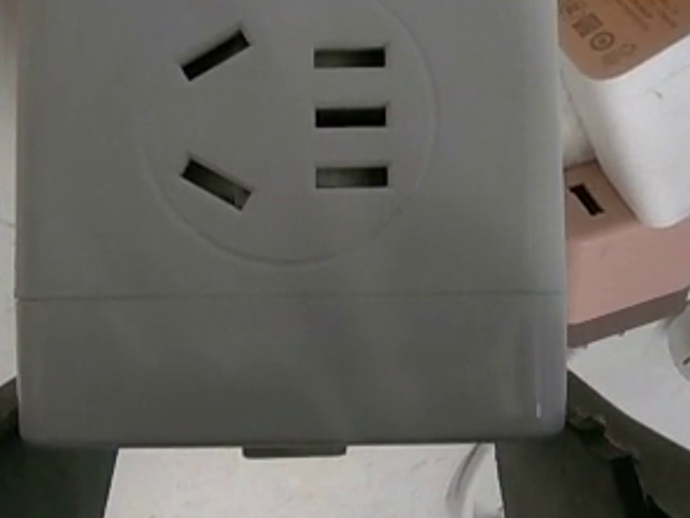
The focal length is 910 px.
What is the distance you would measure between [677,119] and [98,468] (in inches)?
5.35

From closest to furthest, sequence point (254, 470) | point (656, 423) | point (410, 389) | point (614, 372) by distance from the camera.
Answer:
point (410, 389), point (254, 470), point (614, 372), point (656, 423)

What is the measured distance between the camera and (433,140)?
3.76 inches

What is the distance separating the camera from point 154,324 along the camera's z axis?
94 millimetres

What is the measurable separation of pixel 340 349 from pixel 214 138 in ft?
0.084

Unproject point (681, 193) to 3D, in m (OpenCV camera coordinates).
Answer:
(0.078, -0.015, 0.211)

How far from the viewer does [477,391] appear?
0.309ft

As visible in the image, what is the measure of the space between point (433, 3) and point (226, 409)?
0.158ft

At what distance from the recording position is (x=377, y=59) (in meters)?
0.097

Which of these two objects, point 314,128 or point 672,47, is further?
point 672,47

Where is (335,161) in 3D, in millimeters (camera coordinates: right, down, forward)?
(-1, -10, 95)

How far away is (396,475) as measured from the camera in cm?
33.0

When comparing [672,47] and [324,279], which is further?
[672,47]

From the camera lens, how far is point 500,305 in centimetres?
9.4

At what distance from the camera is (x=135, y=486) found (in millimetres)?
285

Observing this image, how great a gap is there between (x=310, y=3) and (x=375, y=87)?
0.011 m

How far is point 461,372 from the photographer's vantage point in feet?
0.308

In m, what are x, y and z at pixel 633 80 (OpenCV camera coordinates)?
(0.058, -0.036, 0.181)

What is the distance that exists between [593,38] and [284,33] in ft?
0.362

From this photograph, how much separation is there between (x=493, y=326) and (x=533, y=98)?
2.4cm

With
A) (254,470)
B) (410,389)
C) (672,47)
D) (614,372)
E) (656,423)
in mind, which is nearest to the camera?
(410,389)

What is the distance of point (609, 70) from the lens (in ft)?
0.596
